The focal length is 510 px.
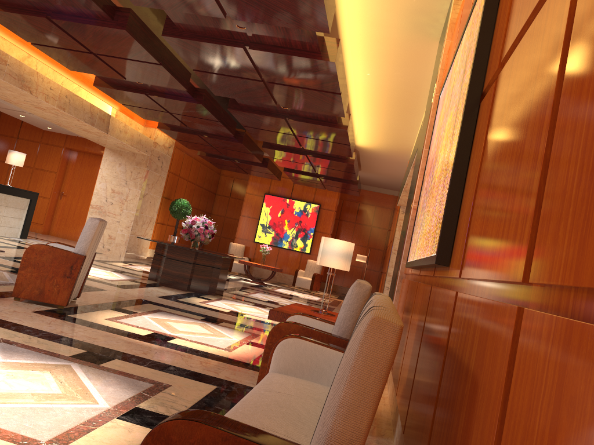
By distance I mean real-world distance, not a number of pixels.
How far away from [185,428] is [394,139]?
11.3 metres

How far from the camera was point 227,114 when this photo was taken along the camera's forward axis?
10.6 metres

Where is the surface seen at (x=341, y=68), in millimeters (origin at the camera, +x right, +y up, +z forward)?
(572, 1706, 6542)

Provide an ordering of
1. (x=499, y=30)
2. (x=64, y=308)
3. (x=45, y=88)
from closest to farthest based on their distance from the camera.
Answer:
1. (x=499, y=30)
2. (x=64, y=308)
3. (x=45, y=88)

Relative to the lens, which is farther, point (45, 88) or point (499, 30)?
point (45, 88)

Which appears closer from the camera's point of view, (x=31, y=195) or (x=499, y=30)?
(x=499, y=30)

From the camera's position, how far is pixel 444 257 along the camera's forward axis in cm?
213

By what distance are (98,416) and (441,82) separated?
14.2 feet

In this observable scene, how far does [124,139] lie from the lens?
12.2 meters

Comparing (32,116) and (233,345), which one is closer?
(233,345)

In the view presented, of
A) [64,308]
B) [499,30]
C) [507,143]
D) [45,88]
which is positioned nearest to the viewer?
[507,143]

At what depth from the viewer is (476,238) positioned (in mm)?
1661

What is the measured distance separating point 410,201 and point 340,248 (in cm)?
112

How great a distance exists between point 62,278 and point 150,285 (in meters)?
3.56

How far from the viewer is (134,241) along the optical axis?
13710 millimetres

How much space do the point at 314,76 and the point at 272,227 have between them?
1141 centimetres

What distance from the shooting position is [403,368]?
320 centimetres

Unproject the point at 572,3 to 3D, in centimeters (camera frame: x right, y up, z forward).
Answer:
(60, 44, 113)

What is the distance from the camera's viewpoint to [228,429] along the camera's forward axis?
50.4 inches

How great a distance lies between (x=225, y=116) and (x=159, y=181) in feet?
15.5

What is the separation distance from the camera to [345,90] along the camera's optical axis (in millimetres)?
7351

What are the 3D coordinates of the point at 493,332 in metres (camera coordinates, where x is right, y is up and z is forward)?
(0.46, -0.31, 1.21)

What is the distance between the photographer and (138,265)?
39.2ft
